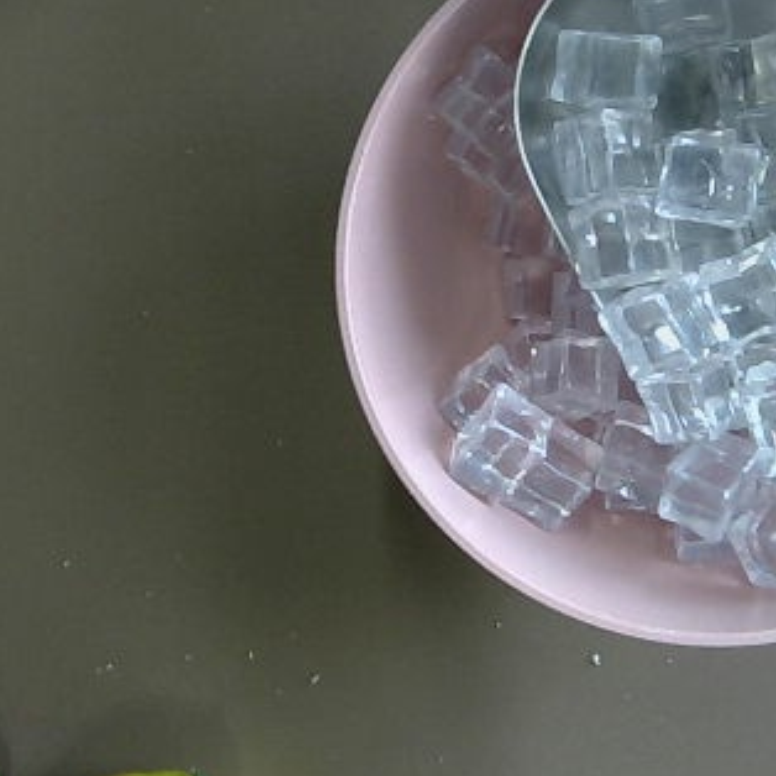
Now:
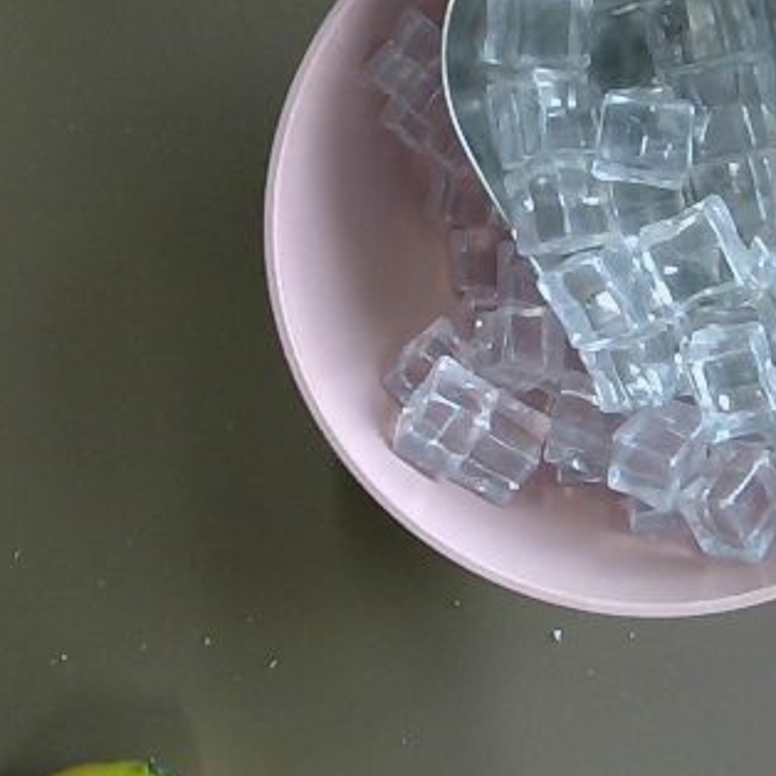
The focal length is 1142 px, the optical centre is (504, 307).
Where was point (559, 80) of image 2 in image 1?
[625, 119]
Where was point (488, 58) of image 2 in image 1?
[555, 96]
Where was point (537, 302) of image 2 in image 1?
[593, 333]
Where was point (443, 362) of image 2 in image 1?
[501, 389]
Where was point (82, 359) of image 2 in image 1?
[138, 374]
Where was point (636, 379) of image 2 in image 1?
[692, 412]
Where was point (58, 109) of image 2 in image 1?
[122, 129]
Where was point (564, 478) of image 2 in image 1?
[613, 505]
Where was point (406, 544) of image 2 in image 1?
[450, 566]
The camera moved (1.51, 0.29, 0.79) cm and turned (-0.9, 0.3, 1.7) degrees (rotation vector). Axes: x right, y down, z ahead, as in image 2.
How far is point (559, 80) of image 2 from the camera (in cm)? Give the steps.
Match in image 1: (625, 119)
Lens distortion: small
Corrected for the turn = (625, 119) rotated by (0.9, -0.3, -1.7) degrees = (613, 97)
Disparity in x = 613 - 559 = 54 px
Pixels from centre = 613 - 504 = 109 px
Depth = (focal length * move right - pixels from centre * move ahead) / disparity = (1142 * 1.51 - 109 * 0.79) / 54 = (1724.42 - 86.11) / 54 = 1638.31 / 54 = 30.3 cm
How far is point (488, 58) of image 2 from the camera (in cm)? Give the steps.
Match in image 1: (555, 96)
Lens distortion: small
Corrected for the turn = (555, 96) rotated by (0.9, -0.3, -1.7) degrees = (543, 76)
Disparity in x = 543 - 488 = 55 px
Pixels from centre = 543 - 504 = 39 px
Depth = (focal length * move right - pixels from centre * move ahead) / disparity = (1142 * 1.51 - 39 * 0.79) / 55 = (1724.42 - 30.81) / 55 = 1693.61 / 55 = 30.8 cm
